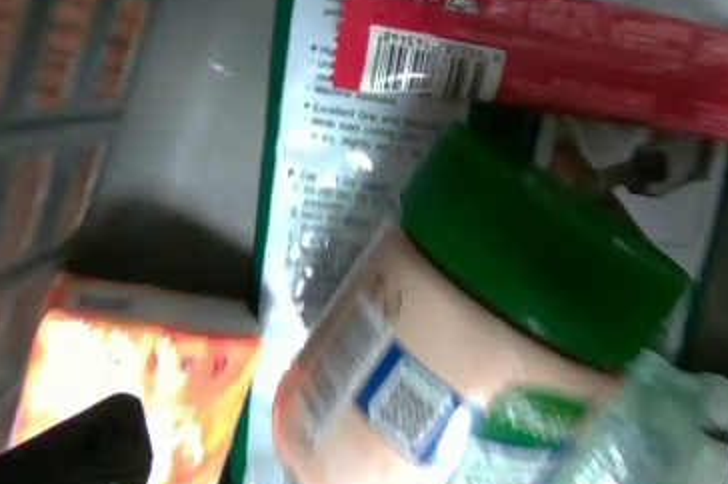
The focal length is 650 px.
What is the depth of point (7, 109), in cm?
12.0
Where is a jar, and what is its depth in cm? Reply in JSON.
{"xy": [505, 299], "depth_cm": 12.2}
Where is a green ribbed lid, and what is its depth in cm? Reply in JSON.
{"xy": [541, 253], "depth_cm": 12.2}
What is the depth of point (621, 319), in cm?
12.5
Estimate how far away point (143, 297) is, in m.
0.171
